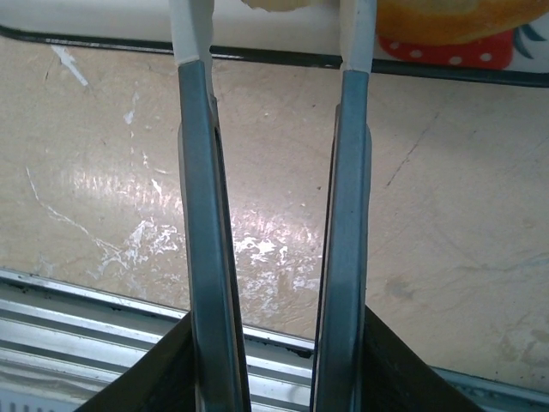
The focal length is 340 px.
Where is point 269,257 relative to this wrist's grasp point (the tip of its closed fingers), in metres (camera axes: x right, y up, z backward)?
(-0.005, -0.004, -0.135)

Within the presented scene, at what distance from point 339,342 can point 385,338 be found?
10 millimetres

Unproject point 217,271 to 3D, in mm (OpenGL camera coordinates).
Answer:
(-13, -16, -79)

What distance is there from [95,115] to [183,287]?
0.416ft

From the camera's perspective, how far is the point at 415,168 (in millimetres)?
207

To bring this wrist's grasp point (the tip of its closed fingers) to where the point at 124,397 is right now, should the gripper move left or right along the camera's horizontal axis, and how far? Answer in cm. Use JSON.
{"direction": "left", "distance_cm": 2.6}

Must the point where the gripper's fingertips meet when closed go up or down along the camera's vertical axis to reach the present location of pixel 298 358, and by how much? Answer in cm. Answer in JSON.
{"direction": "down", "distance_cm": 8.9}

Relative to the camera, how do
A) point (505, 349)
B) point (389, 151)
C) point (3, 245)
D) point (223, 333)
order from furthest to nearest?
point (505, 349) > point (3, 245) > point (389, 151) > point (223, 333)

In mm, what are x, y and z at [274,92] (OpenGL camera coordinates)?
(0, 64, -193)

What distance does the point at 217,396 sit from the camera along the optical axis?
7.4cm

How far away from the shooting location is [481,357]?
0.26m

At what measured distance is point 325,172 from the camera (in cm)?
20.9

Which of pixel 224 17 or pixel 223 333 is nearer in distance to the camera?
pixel 223 333

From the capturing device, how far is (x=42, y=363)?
0.27m

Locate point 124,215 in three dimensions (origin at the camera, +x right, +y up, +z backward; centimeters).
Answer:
(-9.9, -0.7, -22.1)

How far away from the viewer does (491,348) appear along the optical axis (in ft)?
0.83

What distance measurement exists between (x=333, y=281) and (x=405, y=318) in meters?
0.20

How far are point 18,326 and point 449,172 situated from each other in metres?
0.33

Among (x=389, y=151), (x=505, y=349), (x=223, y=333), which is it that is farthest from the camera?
(x=505, y=349)

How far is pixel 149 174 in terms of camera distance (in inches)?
8.31

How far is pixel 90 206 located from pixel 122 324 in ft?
0.32

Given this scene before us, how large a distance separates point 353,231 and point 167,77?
0.16 metres

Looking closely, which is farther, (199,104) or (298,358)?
(298,358)

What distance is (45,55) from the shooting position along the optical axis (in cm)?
18.8

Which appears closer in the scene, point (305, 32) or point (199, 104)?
point (199, 104)

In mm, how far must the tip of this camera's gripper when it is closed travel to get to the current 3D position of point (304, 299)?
152

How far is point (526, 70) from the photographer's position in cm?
17.5
